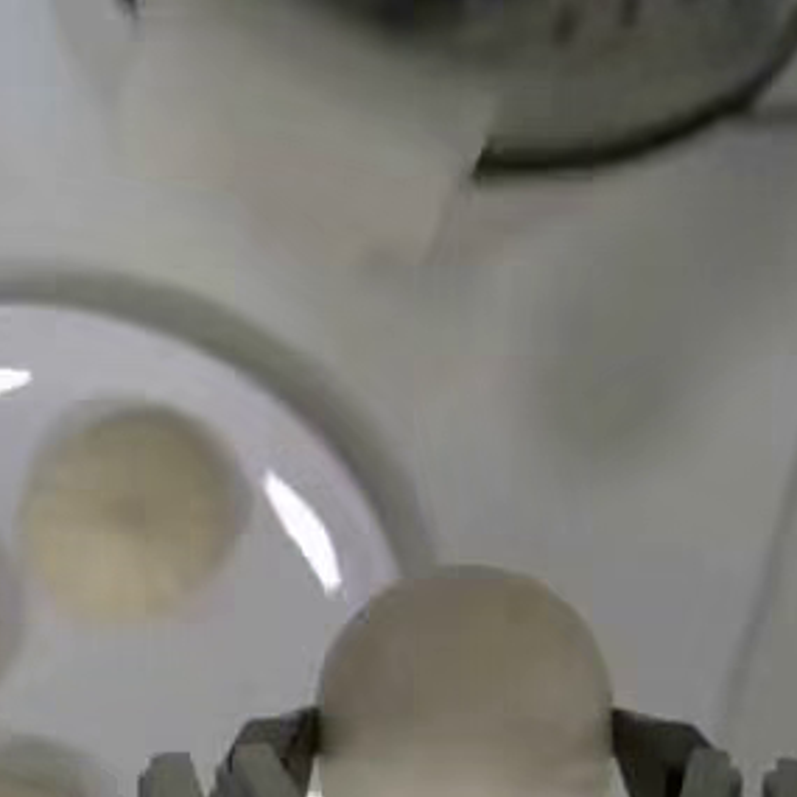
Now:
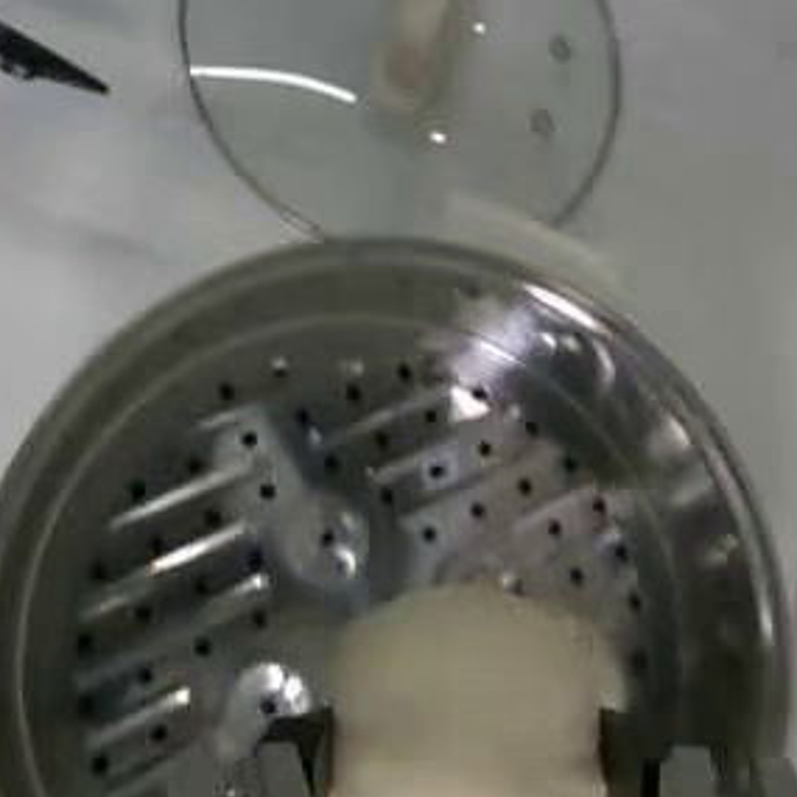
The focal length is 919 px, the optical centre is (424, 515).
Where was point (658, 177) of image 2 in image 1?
out of view
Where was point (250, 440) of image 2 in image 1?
out of view
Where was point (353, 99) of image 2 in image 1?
out of view
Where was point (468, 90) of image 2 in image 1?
out of view
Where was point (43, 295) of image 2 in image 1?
out of view
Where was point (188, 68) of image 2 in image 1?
out of view
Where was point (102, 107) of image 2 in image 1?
out of view
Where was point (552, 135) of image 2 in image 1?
out of view
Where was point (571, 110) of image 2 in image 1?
out of view
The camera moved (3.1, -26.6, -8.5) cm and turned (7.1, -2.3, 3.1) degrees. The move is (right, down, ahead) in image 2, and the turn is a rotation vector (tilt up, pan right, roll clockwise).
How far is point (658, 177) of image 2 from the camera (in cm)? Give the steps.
In image 1: out of view, so can't triangulate
Estimated depth ~ 61.1 cm
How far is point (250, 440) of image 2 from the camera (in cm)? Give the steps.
In image 1: out of view, so can't triangulate
Estimated depth ~ 38.6 cm
